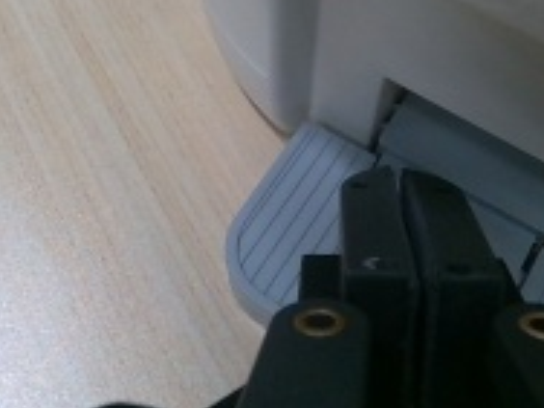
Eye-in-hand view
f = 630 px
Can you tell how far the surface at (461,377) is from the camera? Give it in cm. ~7.3 centimetres.
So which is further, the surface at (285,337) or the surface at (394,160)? The surface at (394,160).
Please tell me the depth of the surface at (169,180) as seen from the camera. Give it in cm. ~13.1 centimetres.
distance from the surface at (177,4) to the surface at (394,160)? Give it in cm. ~7.9 centimetres.
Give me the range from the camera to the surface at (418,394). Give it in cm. ~7.6 centimetres.
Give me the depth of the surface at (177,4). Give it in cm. ~15.3 centimetres.
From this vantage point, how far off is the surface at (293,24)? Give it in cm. ~9.9 centimetres.
